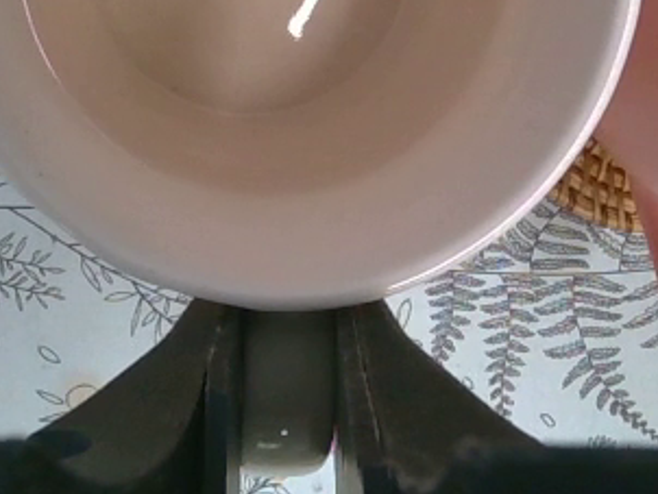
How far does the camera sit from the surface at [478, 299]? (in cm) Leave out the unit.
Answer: 23
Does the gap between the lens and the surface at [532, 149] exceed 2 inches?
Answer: Yes
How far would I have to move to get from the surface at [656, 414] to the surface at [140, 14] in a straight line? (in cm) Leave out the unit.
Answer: 18
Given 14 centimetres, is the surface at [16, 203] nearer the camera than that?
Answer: No
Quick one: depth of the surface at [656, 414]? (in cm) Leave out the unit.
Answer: 24
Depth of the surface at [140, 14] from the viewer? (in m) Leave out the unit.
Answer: 0.13
